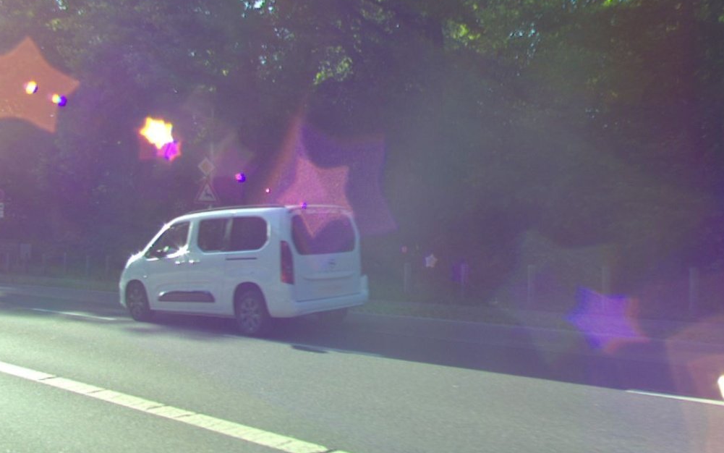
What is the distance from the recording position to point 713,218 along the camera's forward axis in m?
14.9

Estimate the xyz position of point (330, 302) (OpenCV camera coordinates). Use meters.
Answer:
(-0.39, 0.94, 9.19)

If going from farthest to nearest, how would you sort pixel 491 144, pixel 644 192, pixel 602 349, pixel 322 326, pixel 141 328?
1. pixel 491 144
2. pixel 644 192
3. pixel 141 328
4. pixel 322 326
5. pixel 602 349

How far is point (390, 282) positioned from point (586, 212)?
26.6 ft

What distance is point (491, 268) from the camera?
1664 centimetres

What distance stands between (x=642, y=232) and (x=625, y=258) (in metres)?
0.80

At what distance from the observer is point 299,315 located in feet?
31.0

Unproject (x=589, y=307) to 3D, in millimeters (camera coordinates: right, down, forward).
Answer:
(4742, 1640, 14963)

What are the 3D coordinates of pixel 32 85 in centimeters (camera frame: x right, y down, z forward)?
(-1091, -452, 2400)

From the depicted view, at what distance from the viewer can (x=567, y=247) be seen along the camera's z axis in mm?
16969

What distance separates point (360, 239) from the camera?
9.01m

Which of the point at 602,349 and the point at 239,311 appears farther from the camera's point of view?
the point at 239,311

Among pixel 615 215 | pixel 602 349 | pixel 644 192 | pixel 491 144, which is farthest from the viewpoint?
pixel 491 144

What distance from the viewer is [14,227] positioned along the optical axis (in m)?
48.7

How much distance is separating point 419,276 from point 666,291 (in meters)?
7.98

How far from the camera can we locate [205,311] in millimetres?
10808

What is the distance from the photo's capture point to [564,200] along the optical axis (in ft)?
56.8

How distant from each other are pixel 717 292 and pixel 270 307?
9.62 metres

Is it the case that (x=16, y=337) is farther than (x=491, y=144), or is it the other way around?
(x=491, y=144)

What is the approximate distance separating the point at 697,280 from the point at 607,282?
64.8 inches

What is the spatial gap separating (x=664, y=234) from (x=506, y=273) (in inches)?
174

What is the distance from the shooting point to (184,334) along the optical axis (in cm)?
1072

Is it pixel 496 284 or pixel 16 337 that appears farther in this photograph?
pixel 496 284
